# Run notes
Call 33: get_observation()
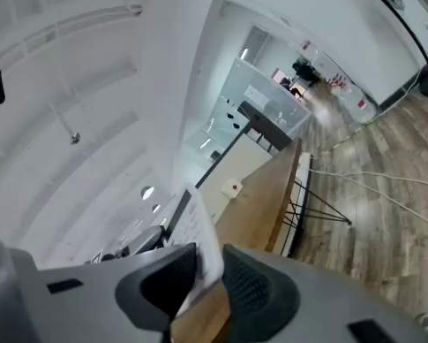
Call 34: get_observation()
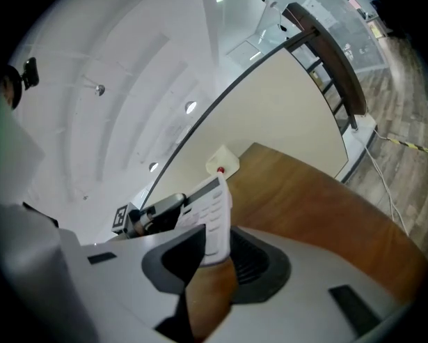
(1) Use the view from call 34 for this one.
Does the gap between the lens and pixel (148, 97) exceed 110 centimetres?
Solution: Yes
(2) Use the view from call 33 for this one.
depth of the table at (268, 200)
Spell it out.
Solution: Forty-nine centimetres
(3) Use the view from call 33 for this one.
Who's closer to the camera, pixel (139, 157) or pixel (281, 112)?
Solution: Pixel (281, 112)
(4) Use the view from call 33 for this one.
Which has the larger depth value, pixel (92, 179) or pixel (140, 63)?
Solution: Pixel (92, 179)
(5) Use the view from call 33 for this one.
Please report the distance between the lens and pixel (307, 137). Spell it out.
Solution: Two hundred twenty-two centimetres
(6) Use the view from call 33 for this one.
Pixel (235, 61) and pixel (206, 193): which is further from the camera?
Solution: Pixel (235, 61)
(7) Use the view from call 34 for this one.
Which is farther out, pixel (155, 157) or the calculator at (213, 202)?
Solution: Pixel (155, 157)
